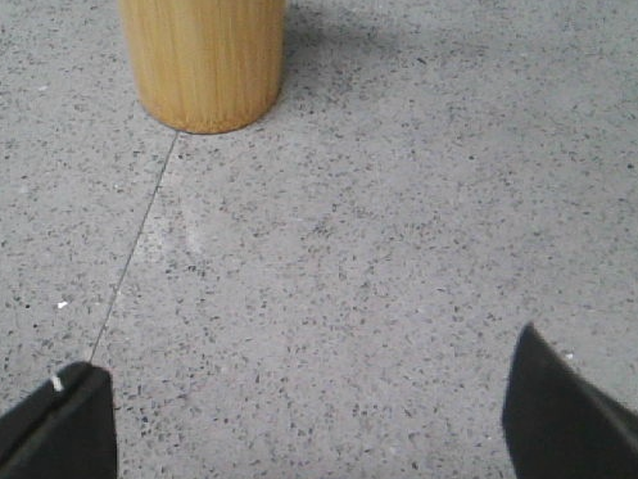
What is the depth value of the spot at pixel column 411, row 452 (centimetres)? 25.2
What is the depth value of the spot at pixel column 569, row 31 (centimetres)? 39.6
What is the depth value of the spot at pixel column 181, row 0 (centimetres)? 26.1
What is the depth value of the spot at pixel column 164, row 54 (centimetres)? 28.8
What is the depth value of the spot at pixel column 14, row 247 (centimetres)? 28.7
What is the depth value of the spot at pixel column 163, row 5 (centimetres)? 26.5
